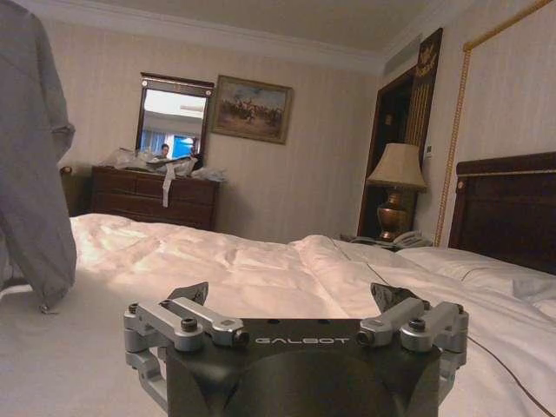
The additional distance from the camera to the spot at pixel (166, 198), beyond the spot at pixel (466, 279), is 1.81 m.
From the lens, the spot at pixel (115, 239) is about 1.30 m away.
Seen from the camera, the spot at pixel (70, 384) lies at a depth of 0.43 m.
The straight-line distance between the spot at pixel (466, 279) and the spot at pixel (70, 384) is 1.38 m.
The distance from the camera to the spot at pixel (29, 367) comes out to 0.45 m.
The spot at pixel (29, 367) and the spot at pixel (502, 278) are 1.40 m apart.
Going straight from the spot at pixel (552, 214) to the spot at pixel (115, 239) covers 1.81 m.
